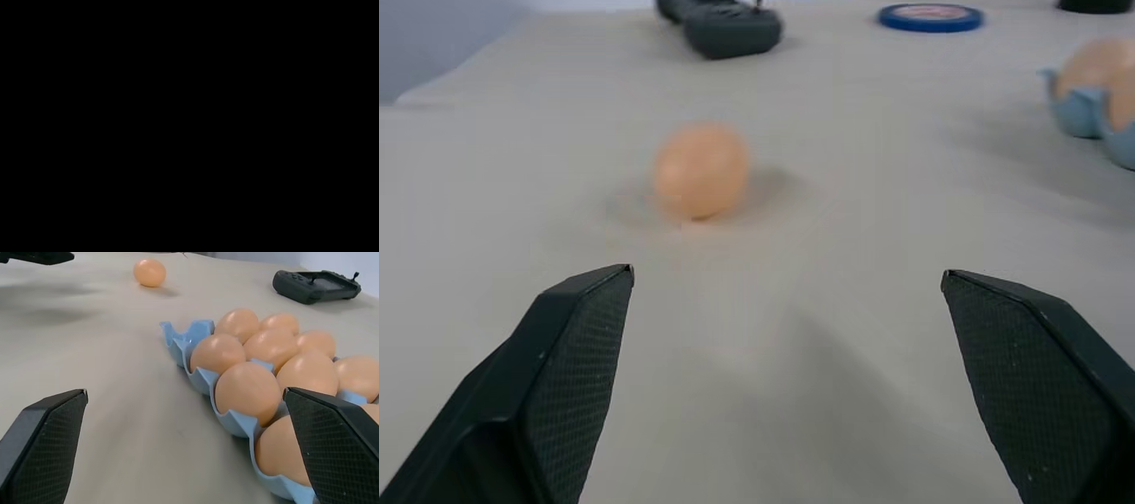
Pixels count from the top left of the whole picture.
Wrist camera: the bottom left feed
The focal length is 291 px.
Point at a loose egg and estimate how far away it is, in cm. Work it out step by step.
Pixel: (149, 271)
Edge pixels: (133, 273), (165, 273)
Size in the image = 165 - 133 = 32 px
Actual size ~ 5.0 cm
Depth = focal length * actual size / size in the image = 291 * 5.0 / 32 = 45.5 cm
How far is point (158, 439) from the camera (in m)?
0.193
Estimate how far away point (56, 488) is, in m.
0.074
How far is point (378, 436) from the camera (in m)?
0.066
